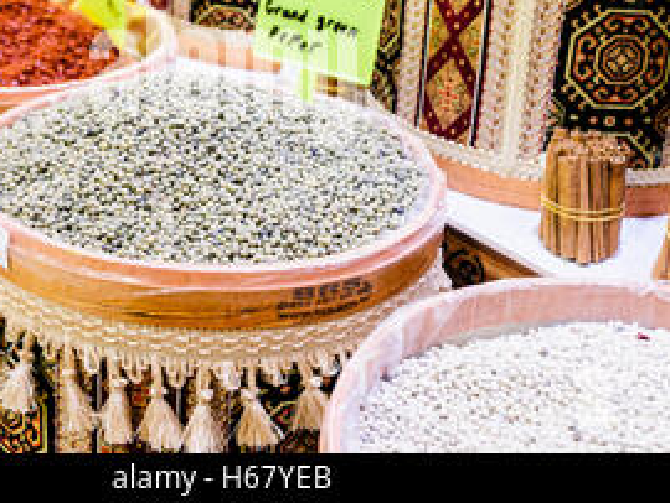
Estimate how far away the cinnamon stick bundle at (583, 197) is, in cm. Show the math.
Opposite edges: (588, 131), (578, 264)
Actual size ≈ 15.4 cm
Apparent size = √((588 - 578)² + (264 - 131)²) = 133 px
Focal length ≈ 1080 px
Depth = focal length × actual size / apparent size = 1080 × 15.4 / 133 = 125.1 cm
